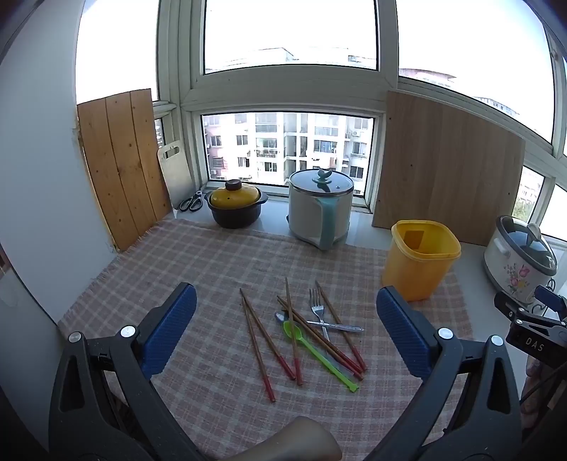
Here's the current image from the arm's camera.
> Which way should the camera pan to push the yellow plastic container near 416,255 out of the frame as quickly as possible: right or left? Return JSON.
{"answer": "left"}
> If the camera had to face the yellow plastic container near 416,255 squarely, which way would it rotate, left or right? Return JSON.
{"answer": "right"}
